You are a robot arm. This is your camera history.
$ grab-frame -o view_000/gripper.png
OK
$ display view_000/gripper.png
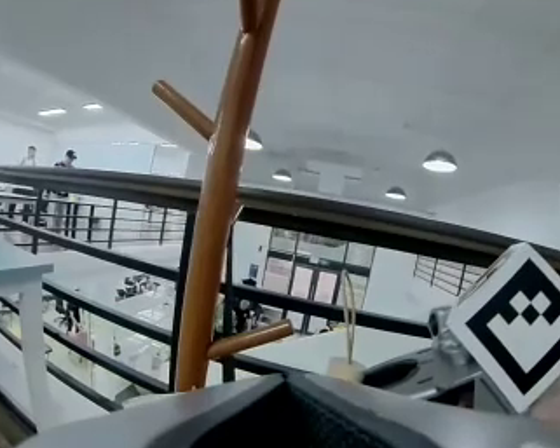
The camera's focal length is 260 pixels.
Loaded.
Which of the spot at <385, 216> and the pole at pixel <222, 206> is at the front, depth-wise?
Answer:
The pole at pixel <222, 206>.
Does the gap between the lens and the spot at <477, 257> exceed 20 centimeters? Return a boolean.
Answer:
True
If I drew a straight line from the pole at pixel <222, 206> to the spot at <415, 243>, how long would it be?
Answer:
41.2 centimeters.
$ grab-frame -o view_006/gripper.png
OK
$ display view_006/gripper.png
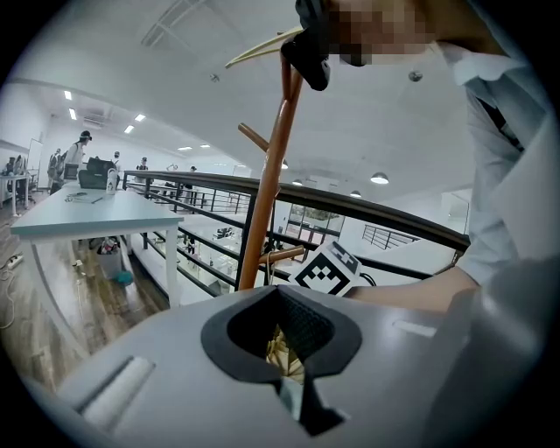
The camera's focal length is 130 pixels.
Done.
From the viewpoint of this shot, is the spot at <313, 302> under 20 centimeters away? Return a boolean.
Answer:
True
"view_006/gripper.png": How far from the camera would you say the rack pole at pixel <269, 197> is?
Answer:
21.3 centimeters.
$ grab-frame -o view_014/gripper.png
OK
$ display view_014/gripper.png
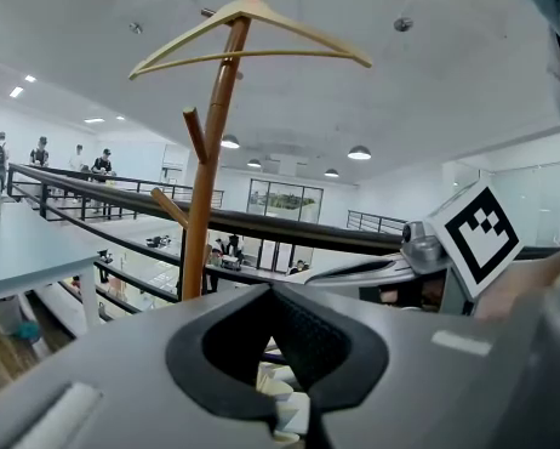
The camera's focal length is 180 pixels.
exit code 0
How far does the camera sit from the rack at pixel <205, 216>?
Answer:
26.5 centimeters.
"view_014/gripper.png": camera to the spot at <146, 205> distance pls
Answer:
62.0 centimeters.
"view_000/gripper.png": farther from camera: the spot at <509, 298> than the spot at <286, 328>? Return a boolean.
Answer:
False
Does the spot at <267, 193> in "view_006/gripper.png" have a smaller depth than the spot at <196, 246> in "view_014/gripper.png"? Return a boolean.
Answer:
True
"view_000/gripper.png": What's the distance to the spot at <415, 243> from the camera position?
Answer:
48.2 centimeters.
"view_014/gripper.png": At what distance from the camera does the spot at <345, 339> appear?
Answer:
5.9 centimeters.
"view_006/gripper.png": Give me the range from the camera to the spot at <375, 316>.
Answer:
4.9 centimeters.
